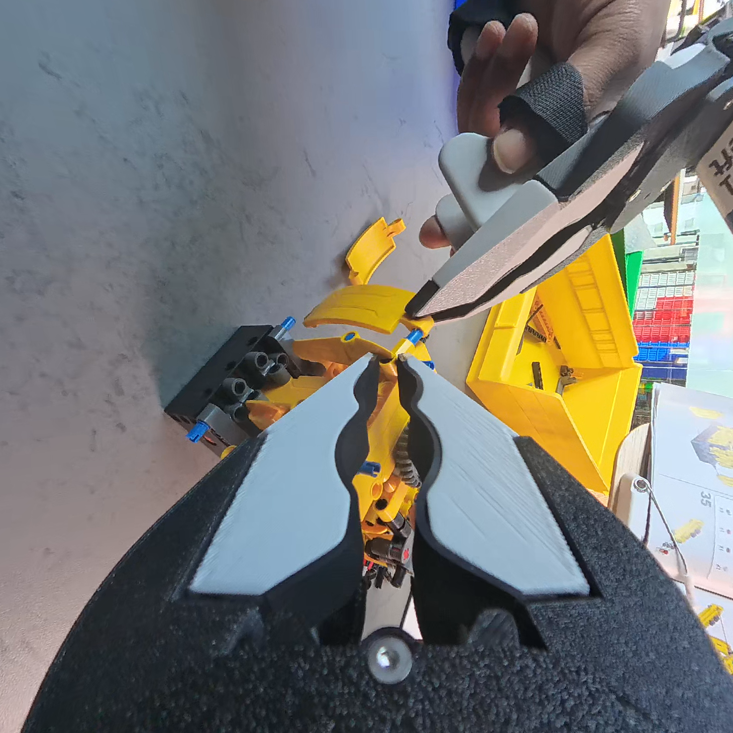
How far from the camera would you say point (367,303) is (millimeters)?
176

Need depth of point (369,302) from the camera. Report lengths in millimeters.
177

Please tell me the depth of point (263,145) as seen from the camera. Report lengths in millimeters.
223

Checking: how far is point (591,291) from my camera right now (millimeters)?
497

